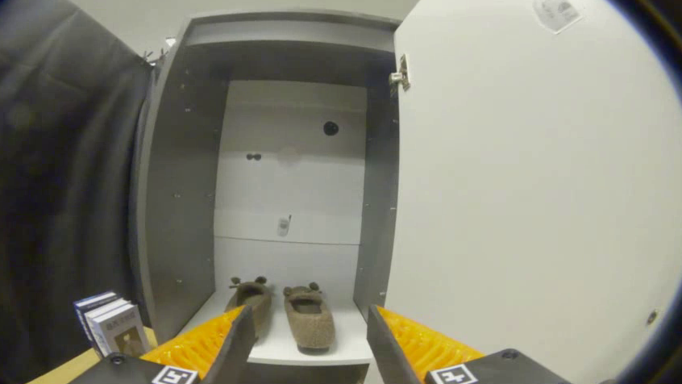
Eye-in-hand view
1. how much further back is the grey shoe cabinet at pixel column 289, row 172 compared to the white cabinet door at pixel column 539, row 196
Roughly 473 mm farther from the camera.
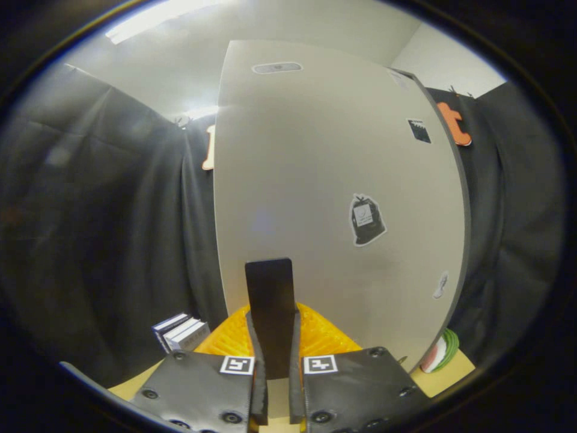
2. how much further back is pixel column 183, row 156 compared to pixel column 195, row 340
Roughly 553 mm farther from the camera.
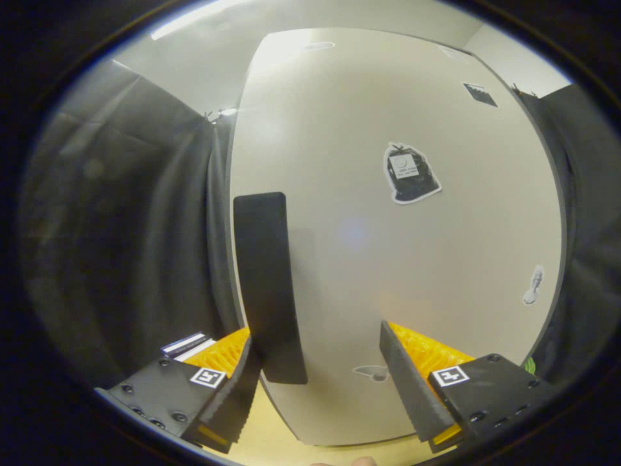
3. how much further back is pixel column 204, row 190 compared to pixel column 176, row 287
Roughly 237 mm farther from the camera.
